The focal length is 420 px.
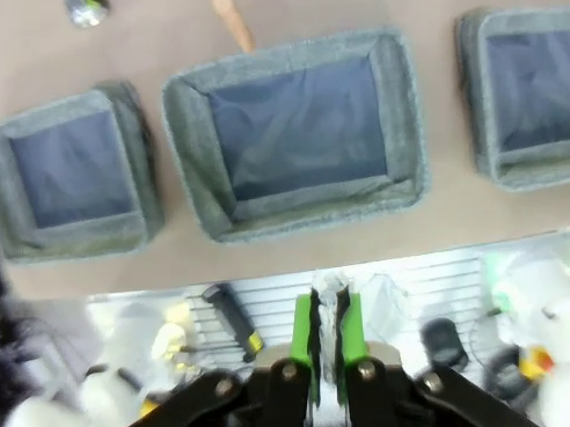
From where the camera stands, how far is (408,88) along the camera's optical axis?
454mm

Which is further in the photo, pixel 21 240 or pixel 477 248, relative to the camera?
pixel 477 248

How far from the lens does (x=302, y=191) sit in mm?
568

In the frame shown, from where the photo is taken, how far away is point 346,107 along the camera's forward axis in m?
0.520

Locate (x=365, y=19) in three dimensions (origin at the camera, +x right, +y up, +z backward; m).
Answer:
(0.099, 0.244, -0.482)

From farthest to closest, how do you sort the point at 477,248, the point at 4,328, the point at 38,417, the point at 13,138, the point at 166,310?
the point at 4,328 > the point at 166,310 > the point at 477,248 > the point at 13,138 > the point at 38,417

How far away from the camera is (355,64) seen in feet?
1.633

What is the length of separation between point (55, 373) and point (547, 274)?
7.659ft

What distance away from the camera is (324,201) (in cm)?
56.4

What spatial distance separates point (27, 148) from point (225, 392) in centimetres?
62.9

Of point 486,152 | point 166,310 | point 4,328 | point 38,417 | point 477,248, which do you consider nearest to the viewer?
point 486,152

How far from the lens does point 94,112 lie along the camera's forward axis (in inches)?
21.42

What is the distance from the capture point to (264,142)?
1.791ft

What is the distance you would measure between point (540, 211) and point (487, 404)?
57.7cm

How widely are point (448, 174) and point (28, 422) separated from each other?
0.726 m

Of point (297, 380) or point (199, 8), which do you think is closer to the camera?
point (297, 380)

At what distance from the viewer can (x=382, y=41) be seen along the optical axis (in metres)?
0.472

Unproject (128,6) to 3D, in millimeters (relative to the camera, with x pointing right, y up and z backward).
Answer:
(-214, 279, -493)

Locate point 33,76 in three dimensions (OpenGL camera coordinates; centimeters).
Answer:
(-38.5, 20.7, -53.6)

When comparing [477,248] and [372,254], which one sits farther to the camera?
[477,248]

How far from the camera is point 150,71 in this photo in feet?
1.726

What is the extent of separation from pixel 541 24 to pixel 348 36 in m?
0.277

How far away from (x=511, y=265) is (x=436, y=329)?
20.0 centimetres
